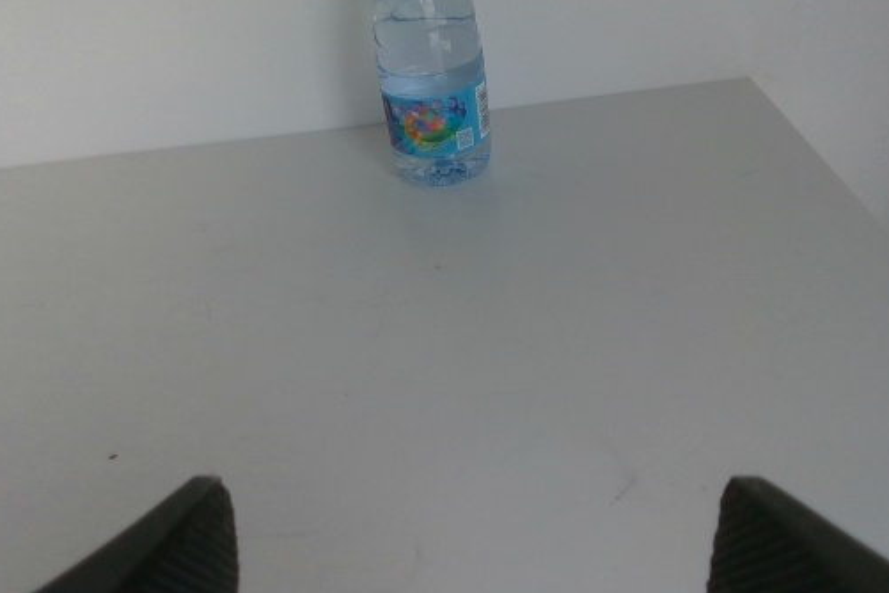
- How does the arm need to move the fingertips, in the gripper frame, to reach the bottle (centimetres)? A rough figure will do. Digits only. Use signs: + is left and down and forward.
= [+1, -6, +39]
